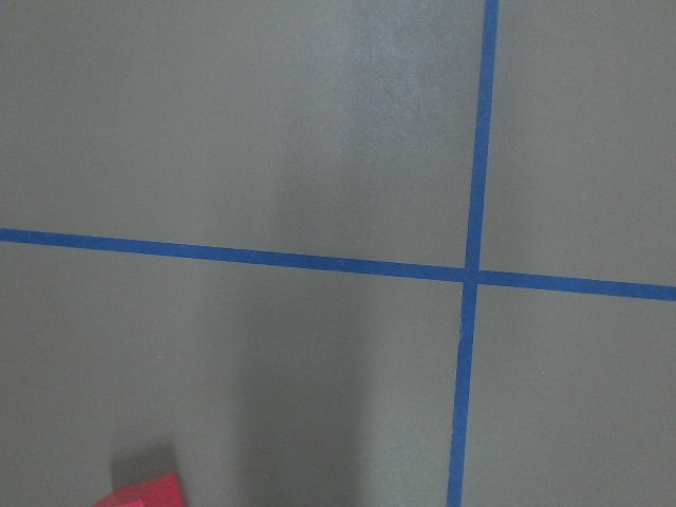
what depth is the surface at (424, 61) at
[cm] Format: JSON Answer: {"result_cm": 36.4}
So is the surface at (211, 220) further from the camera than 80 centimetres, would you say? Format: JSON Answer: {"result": false}
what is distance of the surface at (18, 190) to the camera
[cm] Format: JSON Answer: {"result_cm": 38.4}
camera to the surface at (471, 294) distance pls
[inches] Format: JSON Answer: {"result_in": 13.8}
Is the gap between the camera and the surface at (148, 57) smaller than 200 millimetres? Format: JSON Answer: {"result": false}
